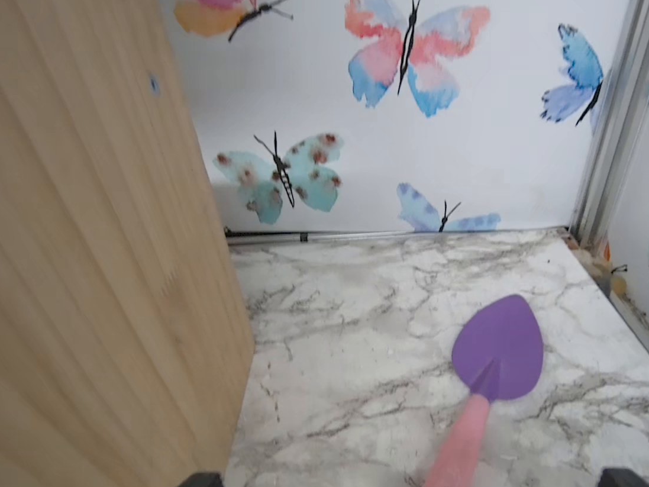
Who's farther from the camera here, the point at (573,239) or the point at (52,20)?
The point at (573,239)
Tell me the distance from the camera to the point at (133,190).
Approx. 0.193 m
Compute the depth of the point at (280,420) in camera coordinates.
Approx. 0.294 m
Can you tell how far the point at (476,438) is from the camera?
Approx. 0.234 m
